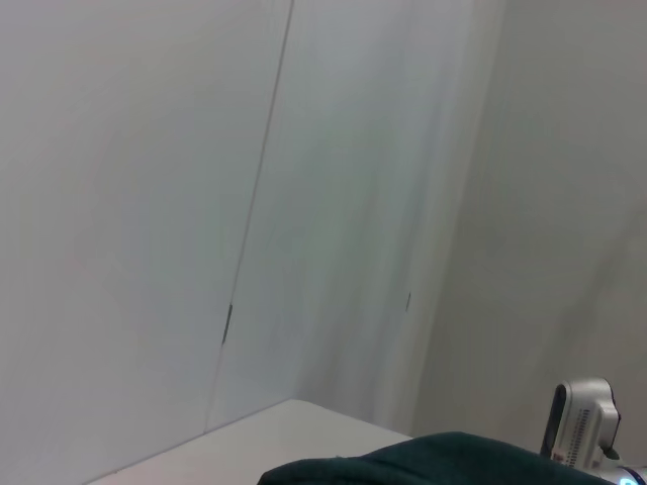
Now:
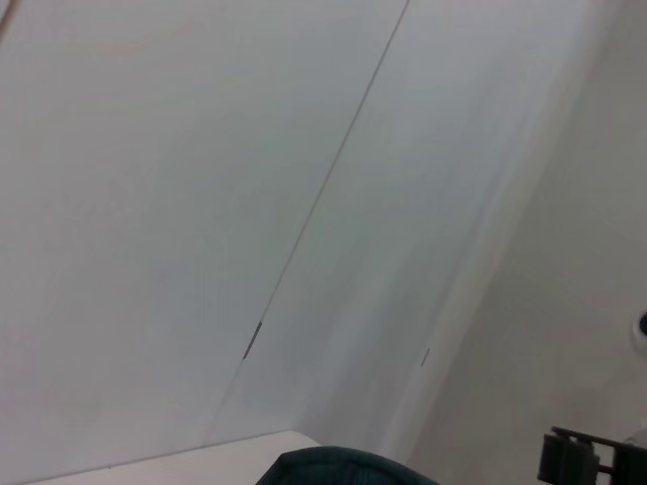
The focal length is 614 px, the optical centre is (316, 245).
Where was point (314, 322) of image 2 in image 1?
[286, 294]
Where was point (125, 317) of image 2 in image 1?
[93, 330]
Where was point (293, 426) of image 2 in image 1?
[291, 395]
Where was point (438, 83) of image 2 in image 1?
[351, 38]
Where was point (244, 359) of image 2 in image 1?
[223, 343]
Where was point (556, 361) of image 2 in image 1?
[533, 276]
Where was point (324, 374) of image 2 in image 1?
[308, 340]
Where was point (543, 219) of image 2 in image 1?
[493, 145]
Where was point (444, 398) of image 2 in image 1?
[437, 336]
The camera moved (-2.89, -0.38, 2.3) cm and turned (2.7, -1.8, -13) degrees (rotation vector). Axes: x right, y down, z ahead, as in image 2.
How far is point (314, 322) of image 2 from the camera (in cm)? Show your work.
Same point in image 1: (286, 294)
Lens distortion: small
Without the rotation = (286, 294) rotated by (-2.7, 1.8, 13) degrees = (291, 317)
Parallax in x = 291 - 314 = -23 px
Pixels from centre = 291 - 316 = -25 px
Depth = (focal length * move right - pixels from centre * move ahead) / parallax = (614 * (-2.89) - (-25) * 2.3) / (-23) = (-1774.46 - (-57.5)) / (-23) = -1716.96 / (-23) = 74.7 cm
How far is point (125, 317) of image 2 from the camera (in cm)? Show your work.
Same point in image 1: (93, 330)
Lens distortion: small
Without the rotation = (93, 330) rotated by (-2.7, 1.8, 13) degrees = (97, 308)
Parallax in x = 97 - 125 = -28 px
Pixels from centre = 97 - 316 = -219 px
Depth = (focal length * move right - pixels from centre * move ahead) / parallax = (614 * (-2.89) - (-219) * 2.3) / (-28) = (-1774.46 - (-503.7)) / (-28) = -1270.76 / (-28) = 45.4 cm
